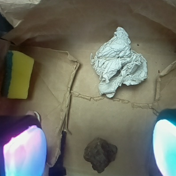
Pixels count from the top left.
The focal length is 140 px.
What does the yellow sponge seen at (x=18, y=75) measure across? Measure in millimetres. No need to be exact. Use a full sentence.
From the image, the width of the yellow sponge seen at (x=18, y=75) is estimated at 29 mm.
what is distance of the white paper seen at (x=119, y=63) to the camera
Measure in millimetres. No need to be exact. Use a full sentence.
In this image, the depth of the white paper seen at (x=119, y=63) is roughly 146 mm.
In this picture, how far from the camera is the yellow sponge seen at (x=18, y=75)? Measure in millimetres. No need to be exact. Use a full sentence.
Seen from the camera, the yellow sponge seen at (x=18, y=75) lies at a depth of 162 mm.
